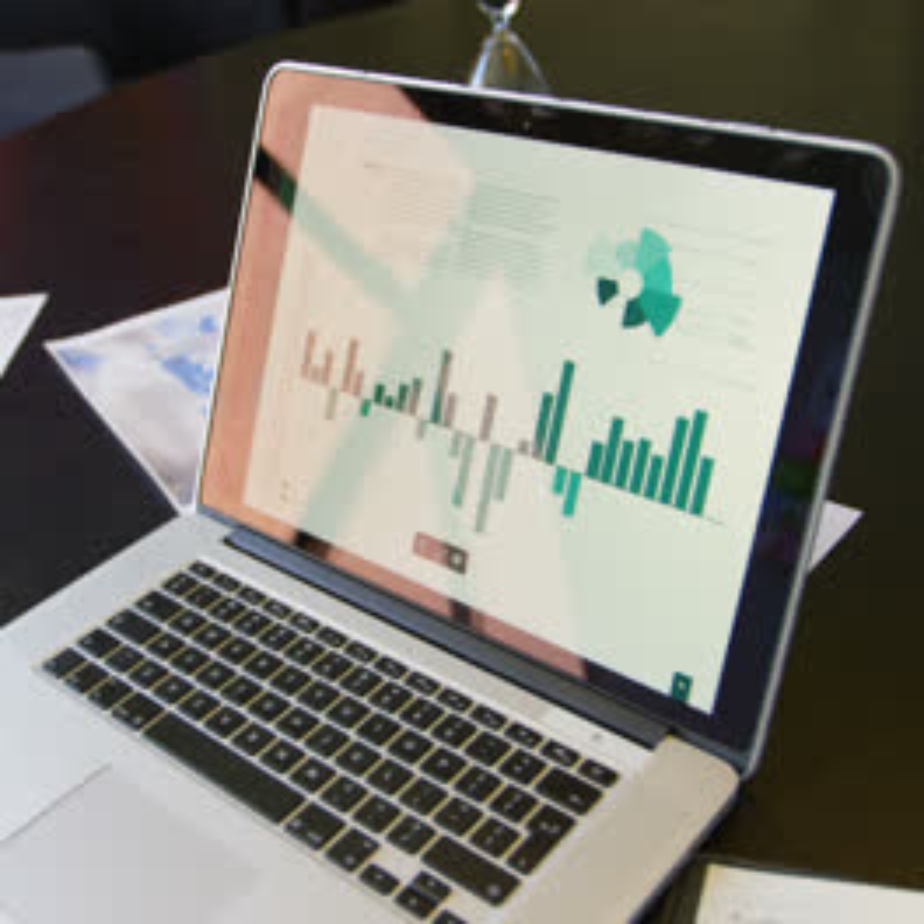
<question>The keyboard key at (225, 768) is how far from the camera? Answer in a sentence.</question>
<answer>I'd estimate 752 mm.</answer>
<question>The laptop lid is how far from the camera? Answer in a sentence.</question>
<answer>I'd estimate 779 mm.</answer>
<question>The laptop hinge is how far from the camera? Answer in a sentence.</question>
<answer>I'd estimate 797 mm.</answer>
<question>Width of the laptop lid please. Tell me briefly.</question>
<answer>Just about 288 mm.</answer>
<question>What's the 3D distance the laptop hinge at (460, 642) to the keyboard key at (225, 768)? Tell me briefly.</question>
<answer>Somewhere around 119 mm.</answer>
